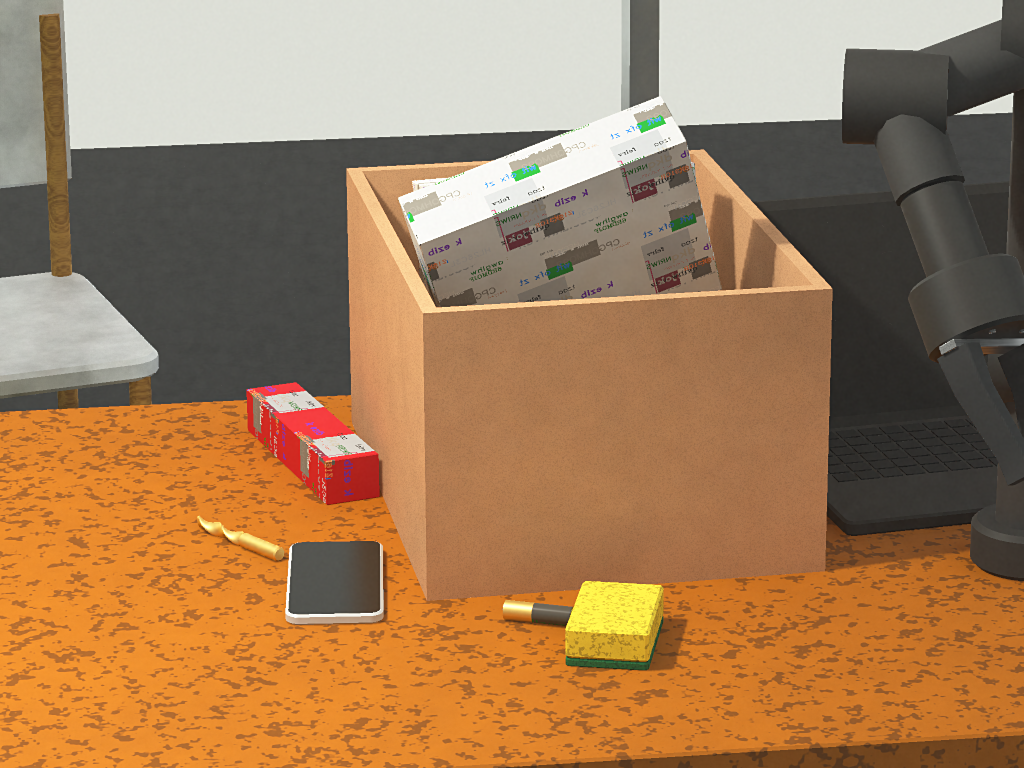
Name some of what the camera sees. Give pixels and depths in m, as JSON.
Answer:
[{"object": "box", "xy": [313, 443], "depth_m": 2.711}, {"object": "sponge", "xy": [614, 625], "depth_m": 2.378}]

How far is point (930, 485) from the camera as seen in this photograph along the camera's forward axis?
2686 mm

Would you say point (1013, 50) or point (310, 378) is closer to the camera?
point (1013, 50)

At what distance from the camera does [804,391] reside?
8.201 ft

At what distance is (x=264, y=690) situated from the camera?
2.347 metres

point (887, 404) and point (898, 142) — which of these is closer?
point (898, 142)

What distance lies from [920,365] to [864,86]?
0.586m

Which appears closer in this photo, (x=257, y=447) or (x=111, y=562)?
(x=111, y=562)

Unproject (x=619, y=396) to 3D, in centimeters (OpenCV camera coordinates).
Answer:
(7.8, 0.9, 247.5)

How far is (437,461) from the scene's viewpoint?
8.087ft

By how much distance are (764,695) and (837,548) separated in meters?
0.282

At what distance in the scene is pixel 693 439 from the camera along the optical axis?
2.496 meters

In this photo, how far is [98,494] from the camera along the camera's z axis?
2711mm

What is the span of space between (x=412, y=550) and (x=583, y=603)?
19.0 cm

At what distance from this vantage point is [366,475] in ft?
8.826

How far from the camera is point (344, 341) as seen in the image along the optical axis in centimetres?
585.6

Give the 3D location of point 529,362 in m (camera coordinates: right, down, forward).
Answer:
(0.013, -0.015, 2.454)

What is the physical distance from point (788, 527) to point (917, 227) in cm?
33.7
